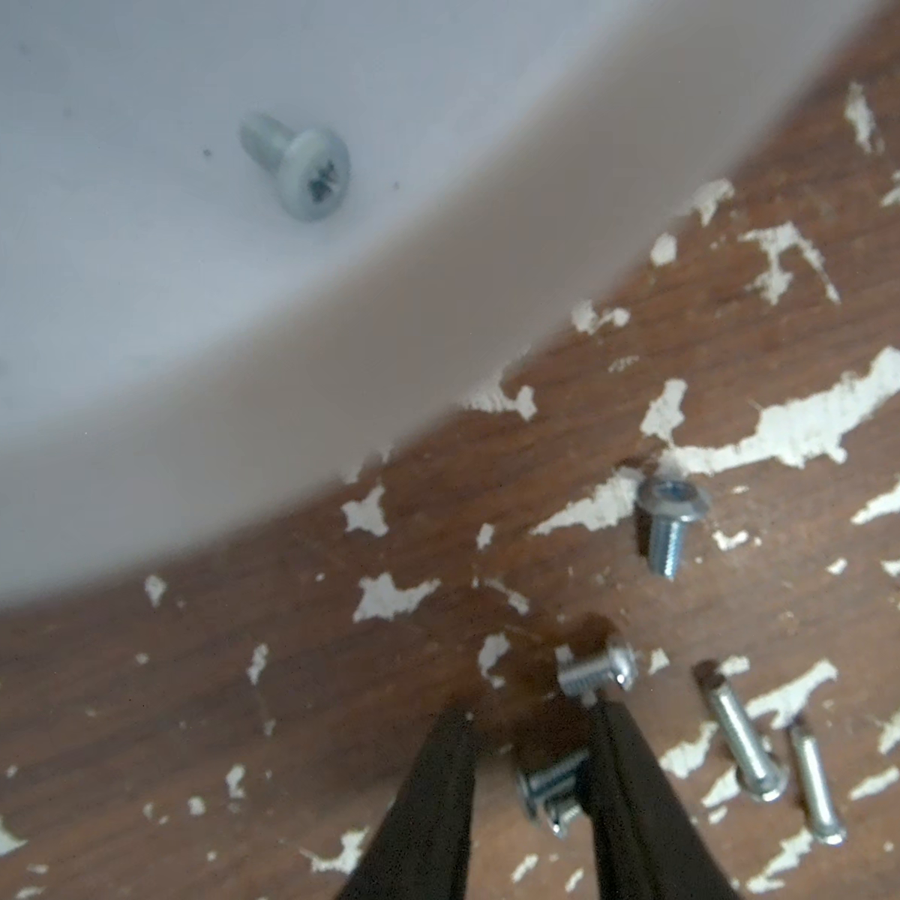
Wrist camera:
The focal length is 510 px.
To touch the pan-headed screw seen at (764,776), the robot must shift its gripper 2 in to the right, 0 in down and 0 in back.
